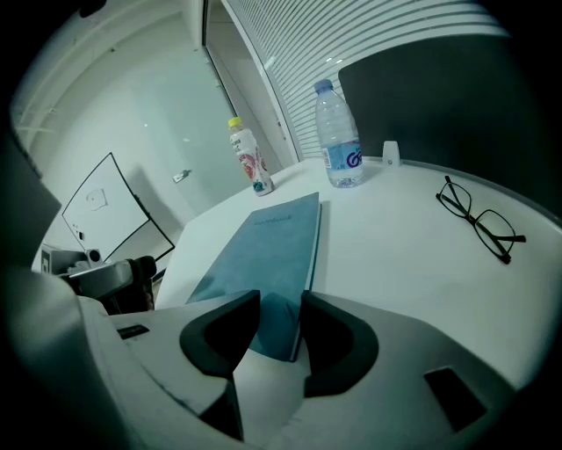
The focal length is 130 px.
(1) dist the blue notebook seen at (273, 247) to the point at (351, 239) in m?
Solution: 0.091
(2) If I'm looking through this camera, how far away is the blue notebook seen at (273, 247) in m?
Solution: 0.150
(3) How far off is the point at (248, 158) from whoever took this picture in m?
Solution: 0.309
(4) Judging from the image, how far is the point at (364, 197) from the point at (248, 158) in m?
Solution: 0.274
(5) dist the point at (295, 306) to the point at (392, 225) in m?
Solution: 0.142
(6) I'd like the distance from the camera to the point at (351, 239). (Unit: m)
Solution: 0.142
